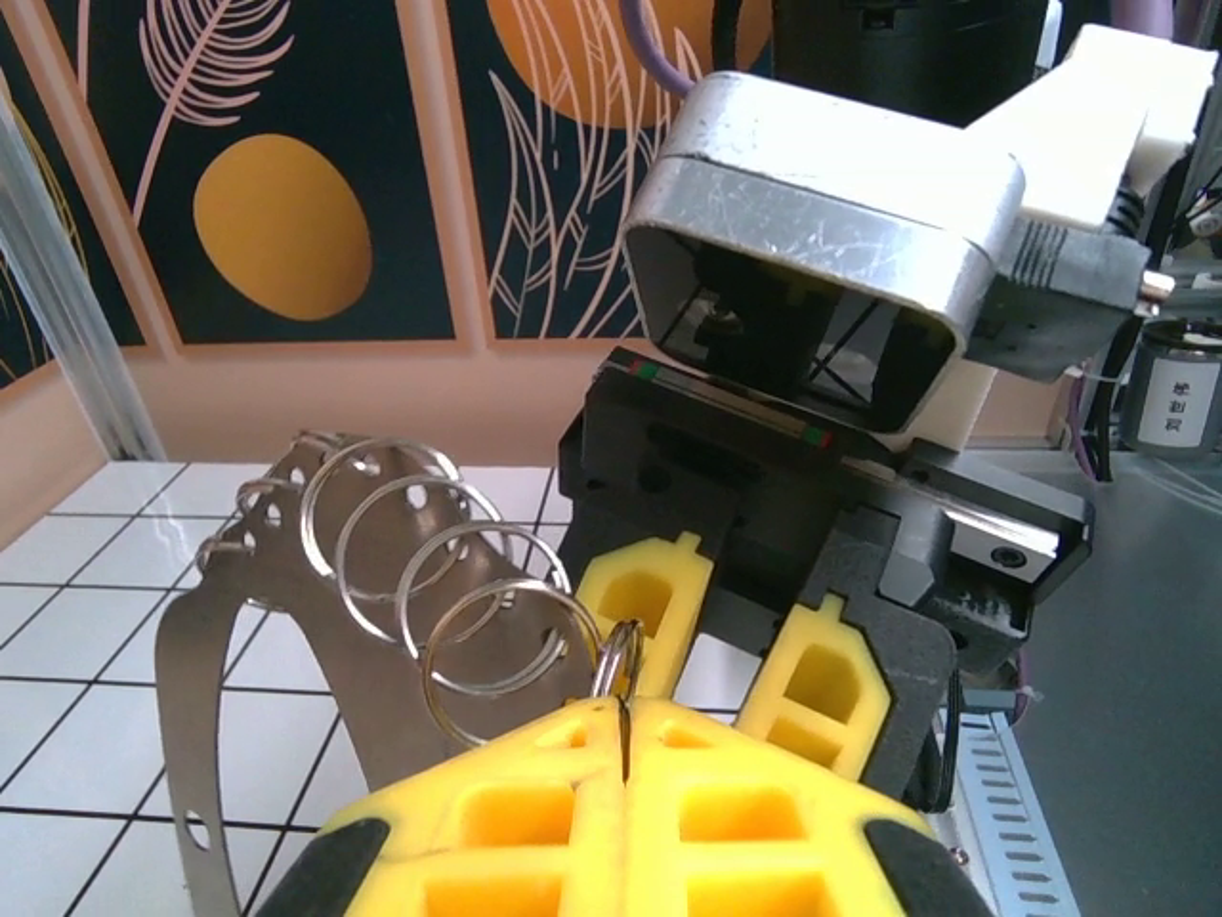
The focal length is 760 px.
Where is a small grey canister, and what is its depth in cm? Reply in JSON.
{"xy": [1169, 344], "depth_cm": 66.7}
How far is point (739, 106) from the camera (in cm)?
9.0
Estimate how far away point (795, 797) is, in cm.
6.8
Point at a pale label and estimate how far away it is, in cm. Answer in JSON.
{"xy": [1169, 400], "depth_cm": 67.5}
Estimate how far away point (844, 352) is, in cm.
11.0
